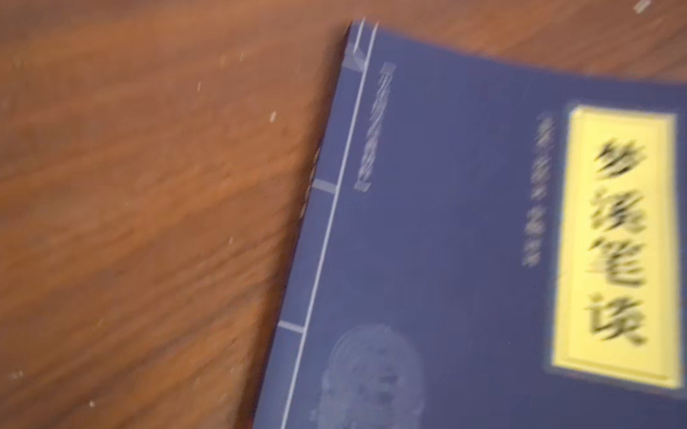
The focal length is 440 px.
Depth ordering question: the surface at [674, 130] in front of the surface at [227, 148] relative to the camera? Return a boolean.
false

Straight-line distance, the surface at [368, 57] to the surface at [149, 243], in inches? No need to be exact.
approximately 4 inches

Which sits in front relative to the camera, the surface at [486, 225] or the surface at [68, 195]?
the surface at [68, 195]

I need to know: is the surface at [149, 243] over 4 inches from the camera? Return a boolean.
true

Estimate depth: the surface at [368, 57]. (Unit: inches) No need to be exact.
approximately 7 inches

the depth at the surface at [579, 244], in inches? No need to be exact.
approximately 7 inches

